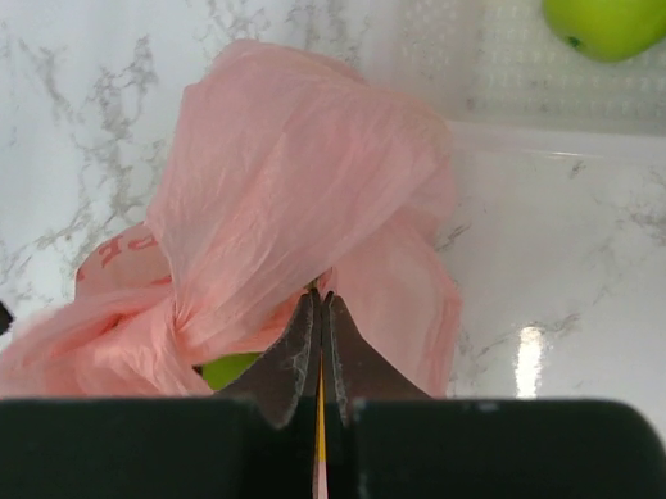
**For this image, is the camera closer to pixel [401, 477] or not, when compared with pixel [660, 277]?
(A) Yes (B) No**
(A)

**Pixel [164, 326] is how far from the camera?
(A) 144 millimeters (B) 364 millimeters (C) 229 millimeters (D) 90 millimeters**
(A)

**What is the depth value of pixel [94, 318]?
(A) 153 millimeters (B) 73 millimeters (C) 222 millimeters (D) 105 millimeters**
(A)

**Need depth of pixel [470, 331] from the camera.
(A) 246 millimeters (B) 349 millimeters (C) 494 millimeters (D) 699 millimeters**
(B)

